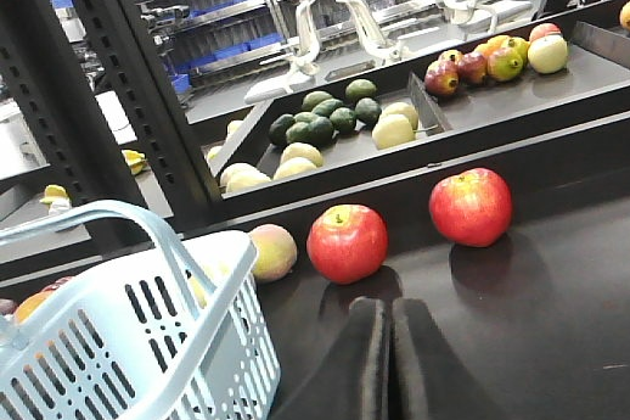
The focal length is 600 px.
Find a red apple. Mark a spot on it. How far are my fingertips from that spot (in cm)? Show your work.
Where the fingertips would meet: at (385, 345), depth ≈ 12.0 cm
Red apple: at (471, 205), depth ≈ 68.2 cm
Forward = object depth − fingertip depth = 68.2 − 12.0 = 56.2 cm
Right of the fingertips ≈ 9.8 cm
Down from the fingertips ≈ -1.9 cm
Straight-line distance = √(forward² + right² + down²) = √(56.2² + 9.8² + (-1.9)²) = 57.1 cm
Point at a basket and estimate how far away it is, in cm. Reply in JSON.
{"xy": [134, 387], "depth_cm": 61.0}
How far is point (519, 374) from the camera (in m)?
0.502
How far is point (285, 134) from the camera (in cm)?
135.4
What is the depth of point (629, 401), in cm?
44.4
